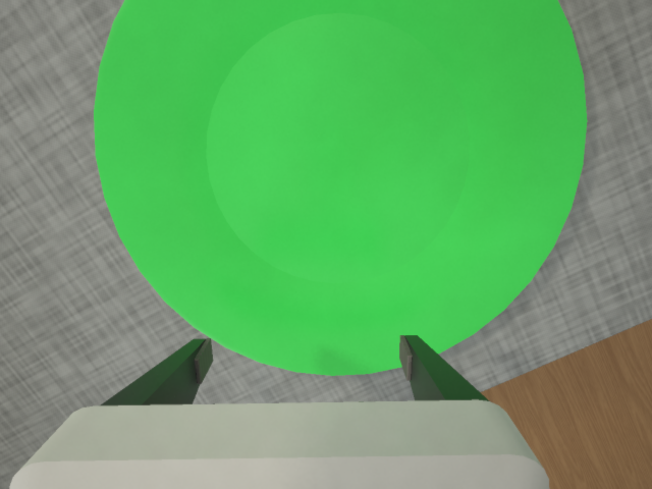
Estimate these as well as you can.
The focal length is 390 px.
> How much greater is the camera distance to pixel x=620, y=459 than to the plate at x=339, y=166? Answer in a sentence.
Behind the plate at x=339, y=166, at a greater camera distance, sits pixel x=620, y=459, by 116.2 centimetres.
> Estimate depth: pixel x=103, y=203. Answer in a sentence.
Pixel x=103, y=203 appears at a camera distance of 21.1 centimetres.
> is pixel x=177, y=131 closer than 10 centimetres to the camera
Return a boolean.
false
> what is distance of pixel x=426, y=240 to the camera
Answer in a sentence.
Seen from the camera, pixel x=426, y=240 lies at a depth of 20.9 centimetres.
